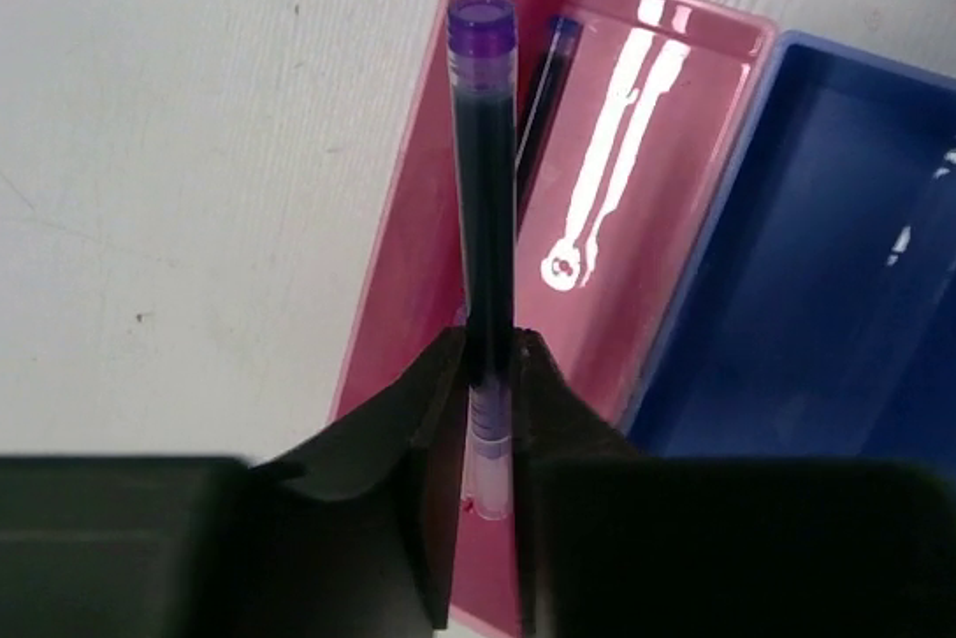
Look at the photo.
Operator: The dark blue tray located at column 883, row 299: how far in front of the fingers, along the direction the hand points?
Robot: About 4.0 cm.
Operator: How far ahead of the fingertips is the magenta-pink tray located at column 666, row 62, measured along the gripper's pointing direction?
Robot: About 10.1 cm.
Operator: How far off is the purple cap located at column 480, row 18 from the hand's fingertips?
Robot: About 7.6 cm.
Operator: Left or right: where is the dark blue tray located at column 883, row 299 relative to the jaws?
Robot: Right.
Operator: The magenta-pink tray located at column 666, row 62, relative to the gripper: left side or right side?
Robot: Right.
